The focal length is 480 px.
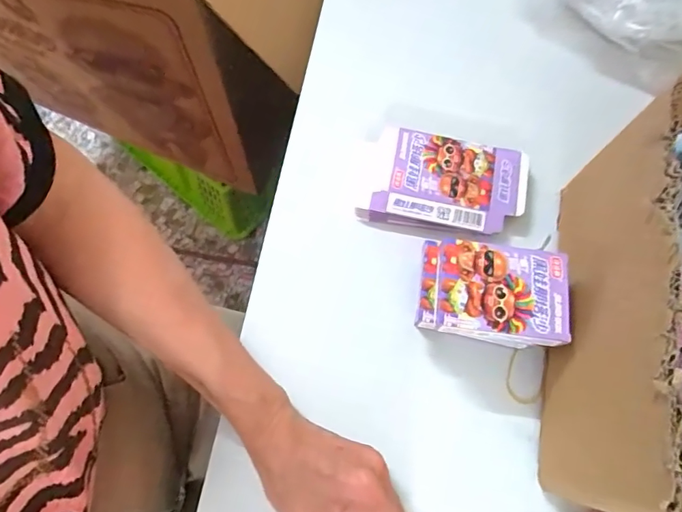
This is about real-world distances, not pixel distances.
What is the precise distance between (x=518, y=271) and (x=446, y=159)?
0.132 meters

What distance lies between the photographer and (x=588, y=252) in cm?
37.4

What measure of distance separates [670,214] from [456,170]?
0.620 feet

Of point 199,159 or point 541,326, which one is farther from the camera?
point 199,159

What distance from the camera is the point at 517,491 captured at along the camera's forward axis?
0.363m

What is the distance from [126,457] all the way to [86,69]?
57.9cm

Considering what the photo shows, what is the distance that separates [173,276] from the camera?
12.50 inches

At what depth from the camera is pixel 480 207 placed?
16.50 inches

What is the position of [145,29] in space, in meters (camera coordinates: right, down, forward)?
(-0.231, -0.267, 0.572)

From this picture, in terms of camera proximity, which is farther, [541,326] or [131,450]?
[131,450]

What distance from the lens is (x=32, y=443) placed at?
0.241m

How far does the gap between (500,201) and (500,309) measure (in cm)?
12.2

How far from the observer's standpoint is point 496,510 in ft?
1.190

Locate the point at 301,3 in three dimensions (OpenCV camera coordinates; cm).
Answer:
(-8.4, -53.9, 103.5)

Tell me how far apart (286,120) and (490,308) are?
44.0 cm

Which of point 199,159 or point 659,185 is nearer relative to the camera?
point 659,185

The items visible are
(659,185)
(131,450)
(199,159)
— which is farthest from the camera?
(199,159)

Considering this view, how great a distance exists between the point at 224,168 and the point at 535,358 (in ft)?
2.217

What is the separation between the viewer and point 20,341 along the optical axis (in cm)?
22.5

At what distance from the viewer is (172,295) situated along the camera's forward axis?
0.317 metres

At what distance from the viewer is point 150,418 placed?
41.5cm

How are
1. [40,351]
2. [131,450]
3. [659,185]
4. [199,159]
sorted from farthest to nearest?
[199,159] > [131,450] > [659,185] > [40,351]

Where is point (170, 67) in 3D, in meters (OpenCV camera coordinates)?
(-0.224, -0.248, 0.636)
